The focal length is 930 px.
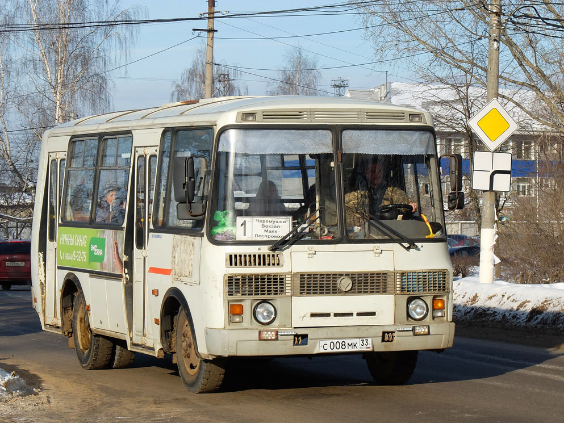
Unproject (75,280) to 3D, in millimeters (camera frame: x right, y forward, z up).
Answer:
(-2495, 11228, -836)

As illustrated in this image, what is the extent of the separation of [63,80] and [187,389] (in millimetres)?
37788

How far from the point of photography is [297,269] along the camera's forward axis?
26.6 feet

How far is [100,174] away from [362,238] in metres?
3.90

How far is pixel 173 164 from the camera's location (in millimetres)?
9135

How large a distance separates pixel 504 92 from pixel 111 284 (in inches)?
1328

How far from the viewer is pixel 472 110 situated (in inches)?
1397

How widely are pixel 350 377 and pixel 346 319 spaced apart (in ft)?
6.48

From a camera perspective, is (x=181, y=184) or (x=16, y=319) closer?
(x=181, y=184)

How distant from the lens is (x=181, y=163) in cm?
827

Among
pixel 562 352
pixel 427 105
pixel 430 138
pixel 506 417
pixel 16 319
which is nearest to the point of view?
pixel 506 417

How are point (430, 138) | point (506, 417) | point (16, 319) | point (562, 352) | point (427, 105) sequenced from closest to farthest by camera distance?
point (506, 417), point (430, 138), point (562, 352), point (16, 319), point (427, 105)

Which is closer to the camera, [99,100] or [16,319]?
[16,319]

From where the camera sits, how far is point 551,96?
93.5 feet

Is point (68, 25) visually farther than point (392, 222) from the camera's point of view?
Yes

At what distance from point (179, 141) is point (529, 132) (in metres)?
22.7

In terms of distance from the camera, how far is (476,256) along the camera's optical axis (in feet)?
89.6

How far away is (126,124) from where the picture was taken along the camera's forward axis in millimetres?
10350

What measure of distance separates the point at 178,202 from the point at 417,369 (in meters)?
3.75

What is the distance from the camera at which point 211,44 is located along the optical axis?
3139 centimetres

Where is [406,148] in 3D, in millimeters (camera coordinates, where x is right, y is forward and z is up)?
(1167, 8749, 592)

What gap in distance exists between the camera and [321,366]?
10.9 meters

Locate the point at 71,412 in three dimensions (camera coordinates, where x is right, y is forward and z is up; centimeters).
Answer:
(-183, 810, -175)
